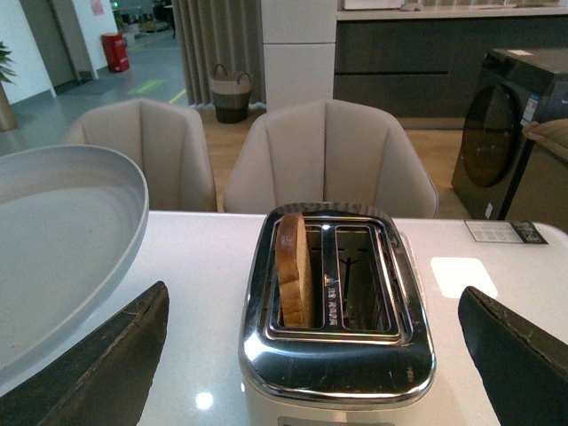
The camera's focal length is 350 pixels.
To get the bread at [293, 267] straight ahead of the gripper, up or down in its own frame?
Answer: Go down.
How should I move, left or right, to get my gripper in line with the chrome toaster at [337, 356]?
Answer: Right.
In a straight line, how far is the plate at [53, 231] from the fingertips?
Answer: About 21.8 centimeters straight-line.
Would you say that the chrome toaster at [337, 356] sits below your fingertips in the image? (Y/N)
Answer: Y.
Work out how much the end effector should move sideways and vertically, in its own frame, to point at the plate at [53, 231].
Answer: It's 16.6 centimeters to the left and 5.9 centimeters down in the gripper's frame.
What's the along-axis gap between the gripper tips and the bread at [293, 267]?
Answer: Close to 15.6 centimeters.
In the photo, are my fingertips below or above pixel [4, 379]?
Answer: In the photo, the fingertips are above pixel [4, 379].
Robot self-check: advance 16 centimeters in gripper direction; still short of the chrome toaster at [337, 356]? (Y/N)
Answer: N
